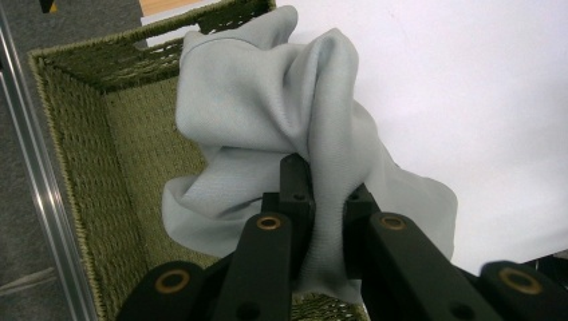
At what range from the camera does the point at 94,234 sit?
12.03 inches

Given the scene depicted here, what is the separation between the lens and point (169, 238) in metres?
0.400

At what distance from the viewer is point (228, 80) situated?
0.115m

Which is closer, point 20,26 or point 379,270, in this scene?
point 379,270

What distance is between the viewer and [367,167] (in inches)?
3.71

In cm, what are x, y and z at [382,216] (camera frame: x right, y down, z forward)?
(2.6, 1.4, 7.6)

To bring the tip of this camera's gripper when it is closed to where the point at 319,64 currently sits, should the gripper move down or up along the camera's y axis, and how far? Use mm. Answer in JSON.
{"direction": "up", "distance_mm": 39}

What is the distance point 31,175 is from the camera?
104.4cm

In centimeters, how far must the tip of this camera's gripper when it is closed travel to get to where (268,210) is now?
3.2

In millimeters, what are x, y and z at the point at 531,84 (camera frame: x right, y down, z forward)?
(362, -112, 423)

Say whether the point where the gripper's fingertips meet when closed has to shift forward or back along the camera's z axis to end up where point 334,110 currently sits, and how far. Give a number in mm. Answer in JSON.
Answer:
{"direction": "back", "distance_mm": 23}

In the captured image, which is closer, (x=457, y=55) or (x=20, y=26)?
(x=457, y=55)

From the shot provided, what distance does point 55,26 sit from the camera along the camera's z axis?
3.509 ft

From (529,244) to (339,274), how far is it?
48.4 cm

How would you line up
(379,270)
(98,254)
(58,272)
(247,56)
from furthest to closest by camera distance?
(58,272) > (98,254) > (247,56) > (379,270)

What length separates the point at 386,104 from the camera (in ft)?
1.374

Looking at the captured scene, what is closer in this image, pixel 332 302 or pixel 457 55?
pixel 332 302

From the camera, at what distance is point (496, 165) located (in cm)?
42.0

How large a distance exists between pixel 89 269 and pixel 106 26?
43.27 inches

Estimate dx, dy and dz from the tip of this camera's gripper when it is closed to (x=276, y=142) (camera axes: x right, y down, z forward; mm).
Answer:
(-13, -15, 1)

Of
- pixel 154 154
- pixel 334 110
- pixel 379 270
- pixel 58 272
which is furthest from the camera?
pixel 58 272

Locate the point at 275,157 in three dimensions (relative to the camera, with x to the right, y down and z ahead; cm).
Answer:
(-0.4, -0.2, 12.7)

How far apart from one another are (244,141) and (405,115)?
1.184 feet

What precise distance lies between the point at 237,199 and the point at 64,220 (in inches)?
48.13

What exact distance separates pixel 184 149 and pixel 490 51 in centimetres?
46.5

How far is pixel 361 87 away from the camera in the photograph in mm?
418

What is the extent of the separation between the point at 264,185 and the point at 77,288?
1.270 metres
